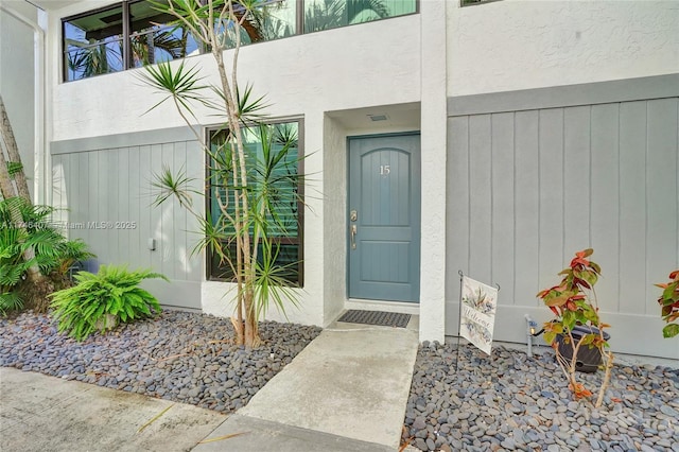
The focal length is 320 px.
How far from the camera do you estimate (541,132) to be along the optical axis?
9.11 feet

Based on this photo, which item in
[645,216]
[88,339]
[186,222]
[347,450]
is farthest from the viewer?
[186,222]

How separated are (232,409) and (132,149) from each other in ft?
12.2

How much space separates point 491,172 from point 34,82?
20.5 ft

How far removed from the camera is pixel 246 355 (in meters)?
2.66

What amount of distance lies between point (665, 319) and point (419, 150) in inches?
101

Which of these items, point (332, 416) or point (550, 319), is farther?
point (550, 319)

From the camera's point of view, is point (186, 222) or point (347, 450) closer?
point (347, 450)

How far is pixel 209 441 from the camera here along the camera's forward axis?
69.0 inches

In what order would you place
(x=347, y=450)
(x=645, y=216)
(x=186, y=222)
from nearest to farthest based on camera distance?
(x=347, y=450) → (x=645, y=216) → (x=186, y=222)

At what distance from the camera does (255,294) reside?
268 centimetres

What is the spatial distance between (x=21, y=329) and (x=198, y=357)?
2372mm

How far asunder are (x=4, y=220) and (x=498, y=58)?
582 centimetres

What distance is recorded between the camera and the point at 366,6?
334 cm

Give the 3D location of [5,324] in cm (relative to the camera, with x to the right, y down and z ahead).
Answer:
(-378, 111, 358)

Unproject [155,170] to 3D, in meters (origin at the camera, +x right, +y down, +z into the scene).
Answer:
(-2.38, -0.72, 4.10)

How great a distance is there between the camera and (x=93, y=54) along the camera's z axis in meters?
4.55

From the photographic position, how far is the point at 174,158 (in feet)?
13.1

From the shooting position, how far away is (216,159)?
2.75 m

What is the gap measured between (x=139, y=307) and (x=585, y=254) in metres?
4.11

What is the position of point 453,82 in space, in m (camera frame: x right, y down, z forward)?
(1.07, -1.35, 2.97)

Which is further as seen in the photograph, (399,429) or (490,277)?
(490,277)

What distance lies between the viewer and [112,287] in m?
3.29
